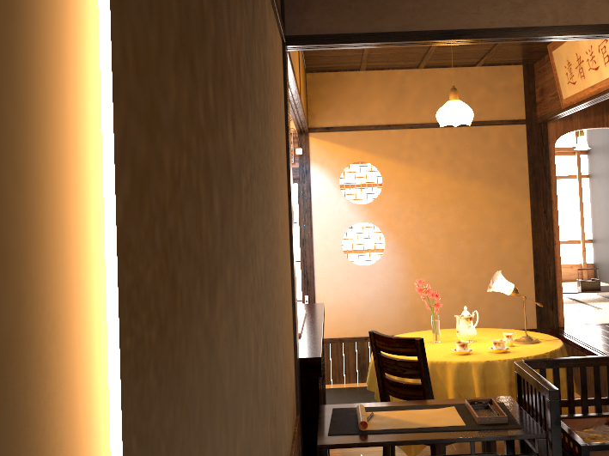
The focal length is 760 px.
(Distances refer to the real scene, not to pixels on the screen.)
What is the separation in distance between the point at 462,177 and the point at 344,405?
169 inches

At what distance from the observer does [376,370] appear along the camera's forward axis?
4483 mm

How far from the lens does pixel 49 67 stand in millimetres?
691

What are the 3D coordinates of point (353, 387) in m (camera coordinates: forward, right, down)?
(7.25, 0.46, 1.49)

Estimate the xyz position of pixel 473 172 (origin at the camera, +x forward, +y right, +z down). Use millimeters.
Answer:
(7374, 1660, -546)

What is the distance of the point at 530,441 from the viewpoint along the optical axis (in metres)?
3.09

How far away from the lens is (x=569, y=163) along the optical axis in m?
15.7

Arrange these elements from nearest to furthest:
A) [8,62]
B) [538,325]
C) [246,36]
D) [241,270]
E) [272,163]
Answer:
[8,62] → [241,270] → [246,36] → [272,163] → [538,325]

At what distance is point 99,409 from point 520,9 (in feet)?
10.4

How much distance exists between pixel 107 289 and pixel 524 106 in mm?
5034

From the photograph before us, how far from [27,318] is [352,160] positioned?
22.5 ft

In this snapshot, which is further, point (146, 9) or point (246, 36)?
point (246, 36)

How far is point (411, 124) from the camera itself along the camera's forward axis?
24.2 ft

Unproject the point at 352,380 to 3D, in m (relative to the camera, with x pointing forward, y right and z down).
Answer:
(7.44, 0.47, 1.47)

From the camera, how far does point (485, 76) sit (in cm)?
735

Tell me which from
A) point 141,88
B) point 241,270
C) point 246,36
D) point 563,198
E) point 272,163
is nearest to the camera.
point 141,88

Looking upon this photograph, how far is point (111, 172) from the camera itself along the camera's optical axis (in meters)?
3.64

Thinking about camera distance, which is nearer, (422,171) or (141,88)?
(141,88)

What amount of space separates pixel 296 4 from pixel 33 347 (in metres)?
3.12

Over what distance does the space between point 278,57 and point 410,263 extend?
179 inches

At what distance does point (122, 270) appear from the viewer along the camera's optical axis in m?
0.68

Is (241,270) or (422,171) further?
(422,171)

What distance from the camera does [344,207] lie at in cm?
742
